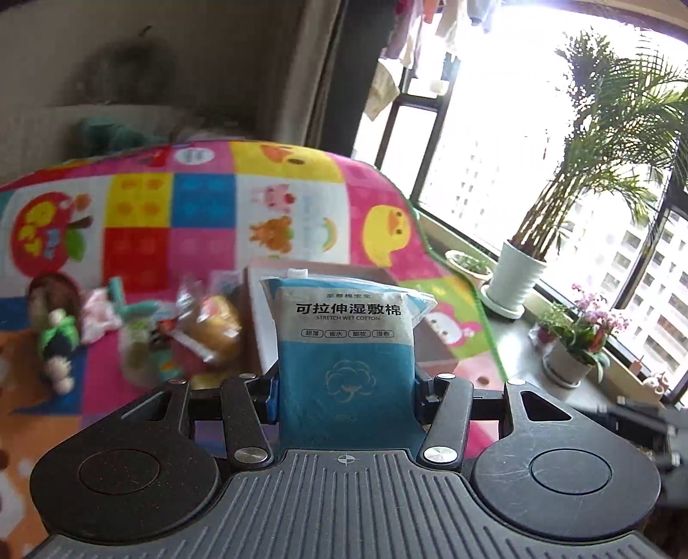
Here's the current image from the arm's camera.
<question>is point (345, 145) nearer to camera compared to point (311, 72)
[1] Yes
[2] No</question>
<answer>[2]</answer>
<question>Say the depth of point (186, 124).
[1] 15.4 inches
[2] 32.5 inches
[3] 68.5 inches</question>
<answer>[2]</answer>
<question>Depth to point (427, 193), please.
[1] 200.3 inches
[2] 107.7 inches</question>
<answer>[2]</answer>
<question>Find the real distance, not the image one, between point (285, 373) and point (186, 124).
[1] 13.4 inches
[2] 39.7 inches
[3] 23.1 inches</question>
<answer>[2]</answer>
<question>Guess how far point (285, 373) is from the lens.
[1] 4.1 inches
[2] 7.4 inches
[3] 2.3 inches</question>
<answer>[1]</answer>
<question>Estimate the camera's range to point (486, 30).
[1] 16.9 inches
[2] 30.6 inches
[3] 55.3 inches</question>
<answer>[3]</answer>
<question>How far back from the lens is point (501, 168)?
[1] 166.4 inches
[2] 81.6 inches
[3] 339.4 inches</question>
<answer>[2]</answer>
